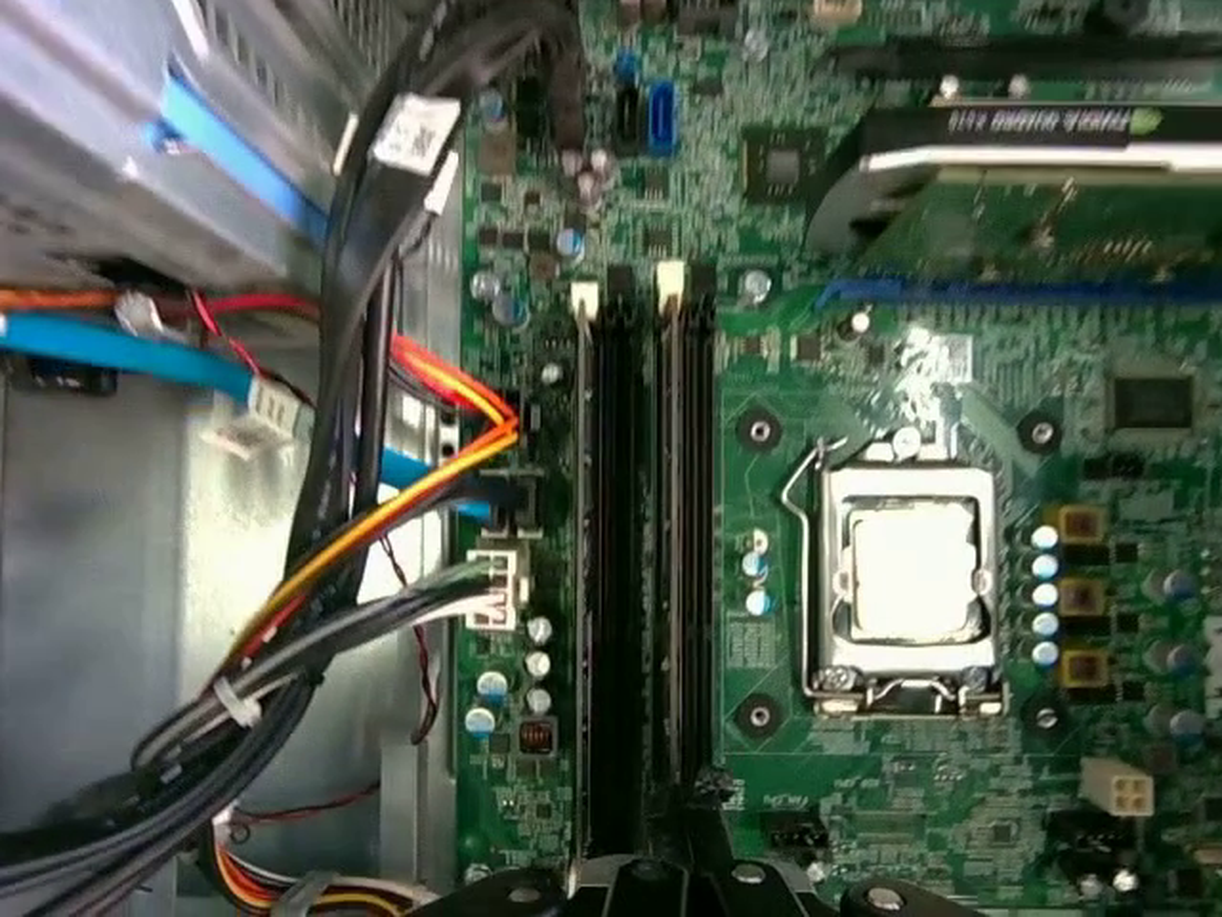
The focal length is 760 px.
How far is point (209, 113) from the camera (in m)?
0.11
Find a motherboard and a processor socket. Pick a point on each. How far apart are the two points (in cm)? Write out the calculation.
Motherboard: pixel (791, 344), depth: about 20.1 cm
Processor socket: pixel (902, 616), depth: about 19.3 cm
Offset across the image: about 7.5 cm
Depth offset = 20.1 - 19.3 = 0.8 cm
Straight-line distance = sqrt(offset across the image^2 + depth offset^2) = sqrt(7.5^2 + 0.8^2) = 7.5 cm
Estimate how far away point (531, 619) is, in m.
0.19
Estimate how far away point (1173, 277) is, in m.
0.18
